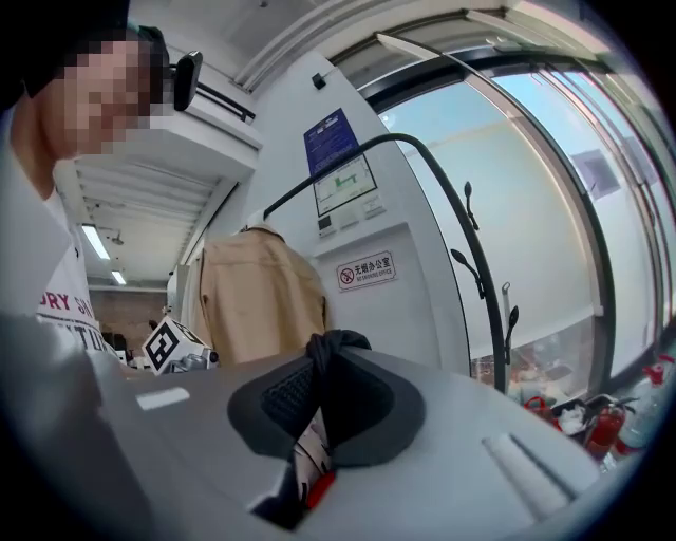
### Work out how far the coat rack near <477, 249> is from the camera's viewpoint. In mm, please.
Around 262 mm.

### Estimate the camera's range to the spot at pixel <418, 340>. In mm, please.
Close to 506 mm.

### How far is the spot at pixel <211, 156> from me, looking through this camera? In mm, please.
957 mm.

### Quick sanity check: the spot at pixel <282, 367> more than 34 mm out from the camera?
yes

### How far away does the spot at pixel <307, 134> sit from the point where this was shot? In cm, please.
It's roughly 86.3 cm from the lens.

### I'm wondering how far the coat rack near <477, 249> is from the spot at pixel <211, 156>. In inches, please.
That's roughly 68.1 in.

